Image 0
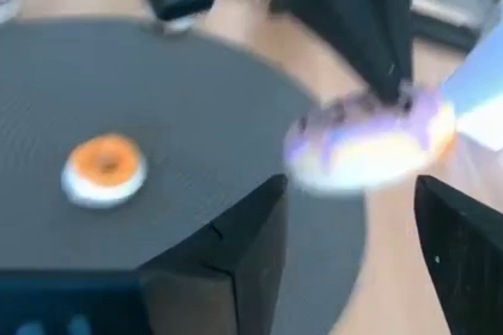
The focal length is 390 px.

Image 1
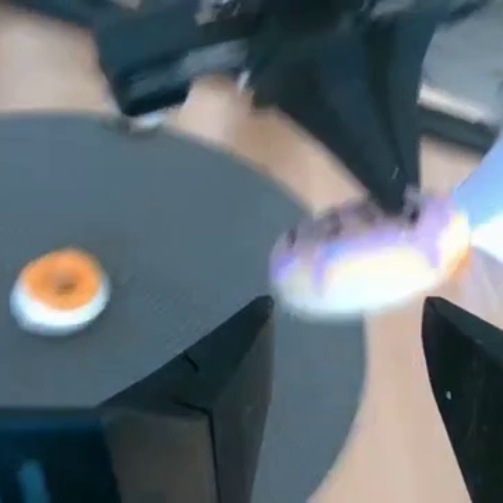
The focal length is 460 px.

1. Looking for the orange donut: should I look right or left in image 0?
Left
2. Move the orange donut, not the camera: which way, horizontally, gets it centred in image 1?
Right
